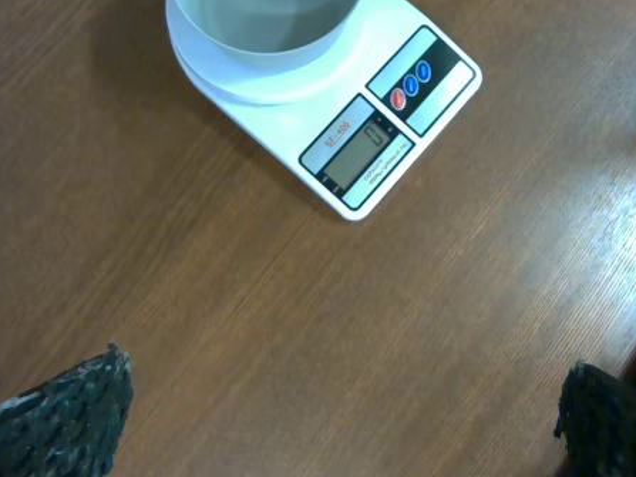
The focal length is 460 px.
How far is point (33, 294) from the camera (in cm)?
32.3
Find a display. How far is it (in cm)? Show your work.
Location: (370, 141)
Edge pixels: (333, 181), (380, 128)
Apparent span = sqrt((380 - 333)^2 + (181 - 128)^2) = 71 px
True span ≈ 5.2 cm
Distance from the camera = focal length * true span / apparent span = 460 * 5.2 / 71 = 33.7 cm
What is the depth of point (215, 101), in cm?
32.7
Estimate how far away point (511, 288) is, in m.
0.339
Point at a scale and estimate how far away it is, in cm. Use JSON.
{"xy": [347, 113], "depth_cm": 33.1}
